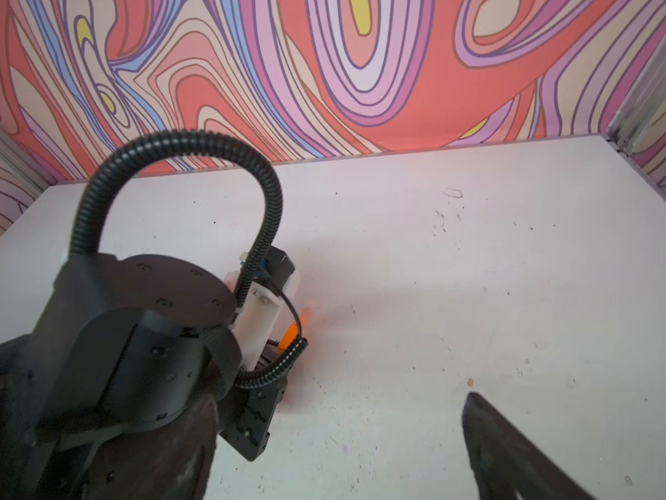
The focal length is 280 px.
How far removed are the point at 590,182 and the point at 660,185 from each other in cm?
15.1

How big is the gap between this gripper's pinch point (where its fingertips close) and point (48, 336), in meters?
0.11

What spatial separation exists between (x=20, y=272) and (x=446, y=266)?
67.7cm

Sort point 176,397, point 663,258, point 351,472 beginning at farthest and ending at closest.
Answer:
point 663,258 > point 351,472 > point 176,397

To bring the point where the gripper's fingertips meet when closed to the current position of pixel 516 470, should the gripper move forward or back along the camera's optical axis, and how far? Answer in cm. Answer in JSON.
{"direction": "back", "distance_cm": 2.8}

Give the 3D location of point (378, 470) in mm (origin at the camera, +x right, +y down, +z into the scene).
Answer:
(41, 186, 253)

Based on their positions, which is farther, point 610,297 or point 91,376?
point 610,297

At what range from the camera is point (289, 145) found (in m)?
0.57

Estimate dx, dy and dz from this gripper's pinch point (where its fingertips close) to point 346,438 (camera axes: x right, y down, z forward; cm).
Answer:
(1.4, 12.0, 17.6)

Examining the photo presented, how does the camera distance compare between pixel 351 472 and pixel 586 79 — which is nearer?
pixel 351 472

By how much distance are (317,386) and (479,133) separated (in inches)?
19.93

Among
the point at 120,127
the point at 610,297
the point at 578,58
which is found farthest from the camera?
the point at 120,127

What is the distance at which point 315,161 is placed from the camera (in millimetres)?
575

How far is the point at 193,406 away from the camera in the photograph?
0.09 m

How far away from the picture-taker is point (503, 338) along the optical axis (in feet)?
1.00

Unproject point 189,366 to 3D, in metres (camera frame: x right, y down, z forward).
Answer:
(-0.065, 0.049, 0.126)

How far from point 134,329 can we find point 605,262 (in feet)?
1.55

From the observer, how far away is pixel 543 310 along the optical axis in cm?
31.7

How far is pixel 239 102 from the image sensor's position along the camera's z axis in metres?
0.51

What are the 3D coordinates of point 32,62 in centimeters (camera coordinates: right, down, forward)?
(-51.5, -30.3, 48.2)

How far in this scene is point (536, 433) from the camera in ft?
0.83

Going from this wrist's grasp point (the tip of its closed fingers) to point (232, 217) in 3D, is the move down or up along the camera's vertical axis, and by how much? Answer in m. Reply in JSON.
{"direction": "up", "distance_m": 0.103}

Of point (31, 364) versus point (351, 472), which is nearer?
point (31, 364)

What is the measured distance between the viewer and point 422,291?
35.1cm

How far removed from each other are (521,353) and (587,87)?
453 millimetres

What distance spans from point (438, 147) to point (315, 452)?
51.4 centimetres

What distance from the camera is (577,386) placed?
26.9cm
